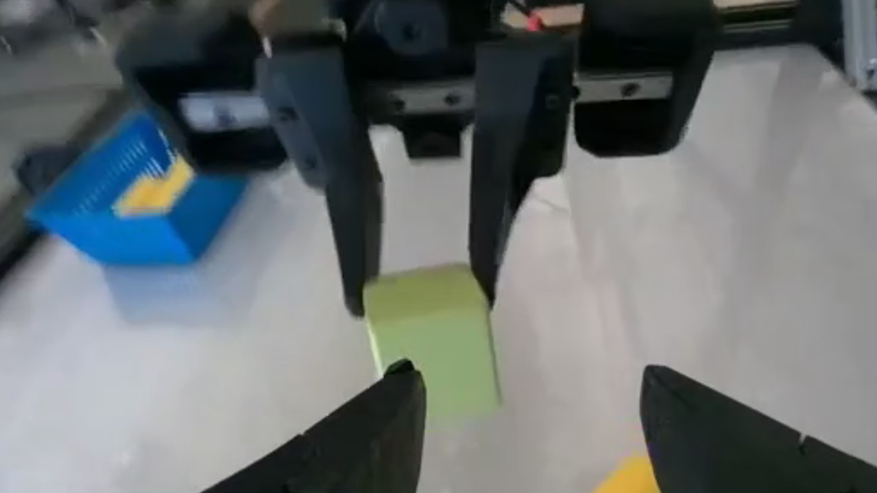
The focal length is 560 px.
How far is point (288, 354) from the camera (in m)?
0.351
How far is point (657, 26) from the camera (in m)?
0.163
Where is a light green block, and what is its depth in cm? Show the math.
Location: (429, 313)
Opposite edges: (422, 270), (440, 415)
Apparent span = √((440 - 422)² + (415 - 270)²) = 146 px
Physical span ≈ 3.9 cm
Depth = focal length × physical span / apparent span = 560 × 3.9 / 146 = 15.0 cm
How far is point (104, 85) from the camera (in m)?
2.827
